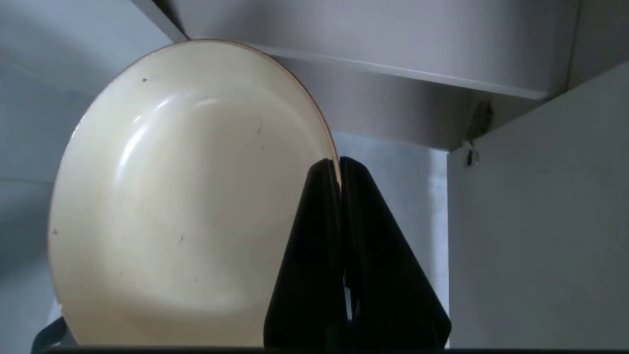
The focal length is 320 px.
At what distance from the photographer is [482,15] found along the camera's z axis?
0.352 meters

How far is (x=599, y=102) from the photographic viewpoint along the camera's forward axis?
9.69 inches

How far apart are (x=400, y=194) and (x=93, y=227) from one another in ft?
1.980

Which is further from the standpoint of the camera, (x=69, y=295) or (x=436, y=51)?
(x=436, y=51)

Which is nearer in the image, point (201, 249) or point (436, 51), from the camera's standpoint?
point (201, 249)

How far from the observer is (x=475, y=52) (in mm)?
348

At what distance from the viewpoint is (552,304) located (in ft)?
0.934

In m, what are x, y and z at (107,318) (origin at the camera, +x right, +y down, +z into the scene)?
(-0.099, 0.068, 0.155)

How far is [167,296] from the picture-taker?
0.170 metres

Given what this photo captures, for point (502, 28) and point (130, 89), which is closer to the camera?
point (130, 89)

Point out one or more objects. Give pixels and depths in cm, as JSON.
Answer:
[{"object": "plate", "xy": [187, 187], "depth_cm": 17.3}]

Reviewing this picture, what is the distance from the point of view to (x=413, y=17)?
0.361 meters

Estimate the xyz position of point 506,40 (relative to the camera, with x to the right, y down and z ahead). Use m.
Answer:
(0.205, -0.146, 0.345)

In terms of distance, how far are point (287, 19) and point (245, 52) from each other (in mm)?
265

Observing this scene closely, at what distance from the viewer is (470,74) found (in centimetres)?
34.6

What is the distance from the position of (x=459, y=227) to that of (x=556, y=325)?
25.4cm

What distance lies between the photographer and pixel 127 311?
0.161 m

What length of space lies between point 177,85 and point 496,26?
0.343m
